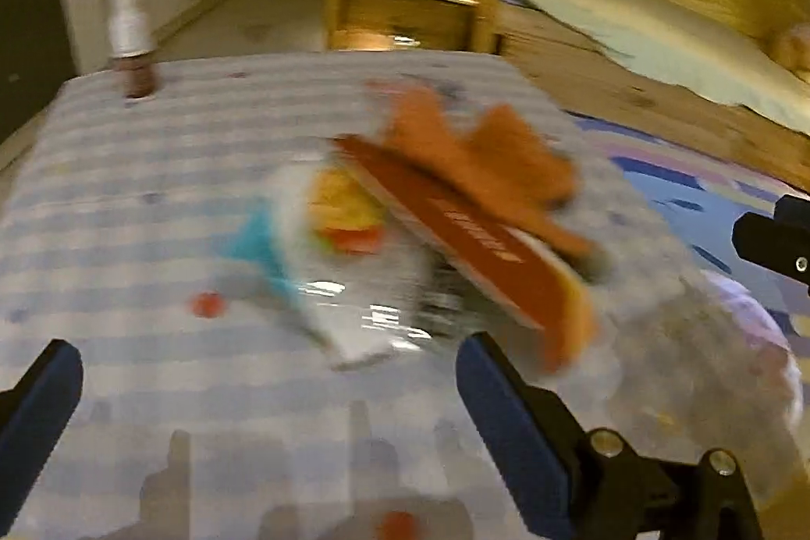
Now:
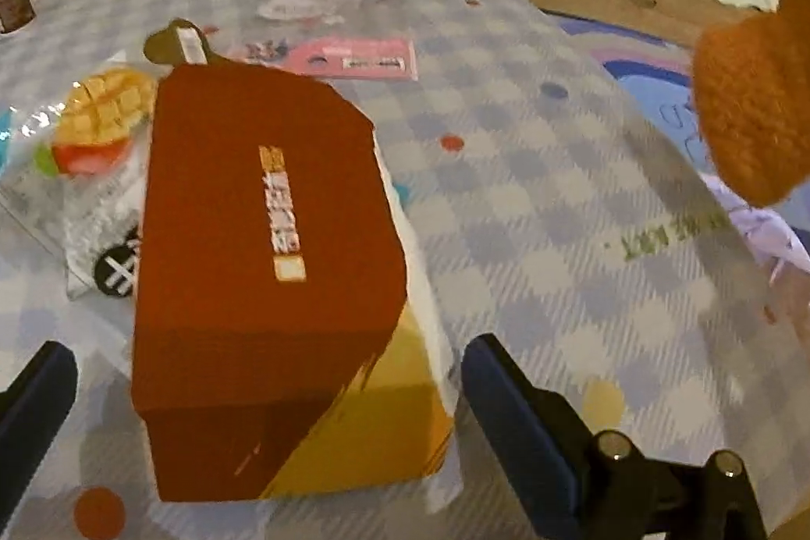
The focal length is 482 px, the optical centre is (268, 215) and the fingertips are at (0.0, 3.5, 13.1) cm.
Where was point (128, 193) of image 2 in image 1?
[401, 267]
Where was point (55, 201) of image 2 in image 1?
[343, 272]
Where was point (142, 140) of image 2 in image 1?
[394, 226]
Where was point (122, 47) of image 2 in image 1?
[288, 143]
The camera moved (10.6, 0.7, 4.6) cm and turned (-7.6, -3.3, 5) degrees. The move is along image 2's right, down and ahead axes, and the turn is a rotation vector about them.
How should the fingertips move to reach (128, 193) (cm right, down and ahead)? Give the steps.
In image 1: (401, 267)
Lens distortion: small
Corrected for the turn = (401, 267) rotated by (7.6, 3.3, -5) degrees = (432, 190)
Disparity in x = 432 − 128 = 304 px
Pixels from centre = 432 − 268 = 164 px
Depth = (focal length × move right − pixels from centre × move ahead) ÷ disparity = (482 × 10.6 − 164 × 4.6) ÷ 304 = (5109.2 − 754.4) ÷ 304 = 4354.8 ÷ 304 = 14.3 cm
Right of the camera ≈ -4.3 cm
Down from the camera ≈ -0.7 cm
Offset = (right, down, depth) − fingertips = (-4.3, -0.7, 14.3) − (0.0, 3.5, 13.1) = (-4.3, -4.2, 1.2) cm
Is that point where the fingertips would close? no
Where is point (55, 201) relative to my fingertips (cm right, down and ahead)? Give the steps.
In image 1: (343, 272)
Lens distortion: small
Corrected for the turn = (343, 272) rotated by (7.6, 3.3, -5) degrees = (373, 200)
Disparity in x = 373 − 55 = 318 px
Pixels from centre = 373 − 268 = 105 px
Depth = (focal length × move right − pixels from centre × move ahead) ÷ disparity = (482 × 10.6 − 105 × 4.6) ÷ 318 = (5109.2 − 483) ÷ 318 = 4626.2 ÷ 318 = 14.5 cm
Right of the camera ≈ -6.9 cm
Down from the camera ≈ -0.5 cm
Offset = (right, down, depth) − fingertips = (-6.9, -0.5, 14.5) − (0.0, 3.5, 13.1) = (-6.9, -4.0, 1.4) cm
Is that point where the fingertips would close? no
